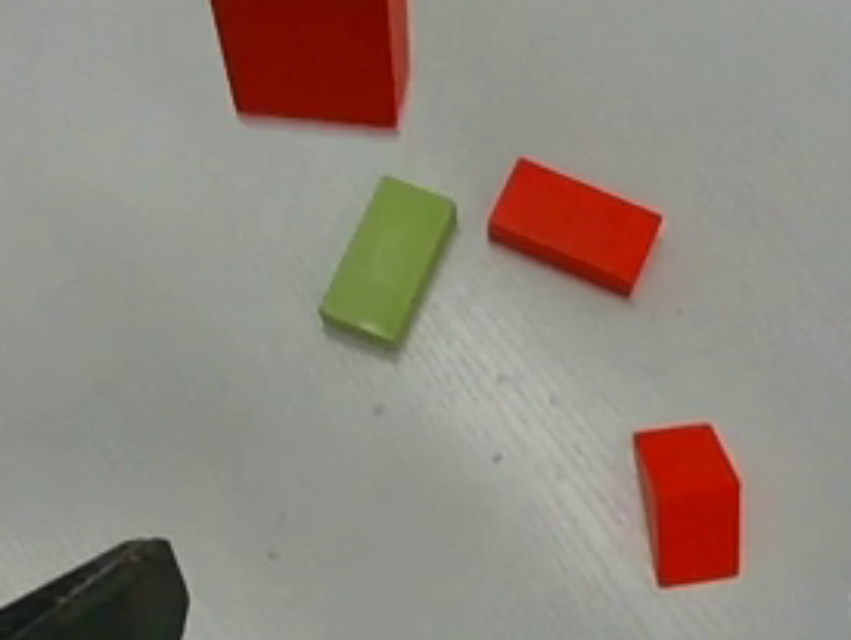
- When passing the red cube at 691,504 over to the lime green block at 392,256, does the object travel rightward in the photo? Answer in JSON.
- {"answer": "no"}
- A curtain drawn sideways across the camera's view hides the red cube at 691,504 sooner than the lime green block at 392,256. Was it drawn from the left or right? Answer in JSON.
- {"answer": "right"}
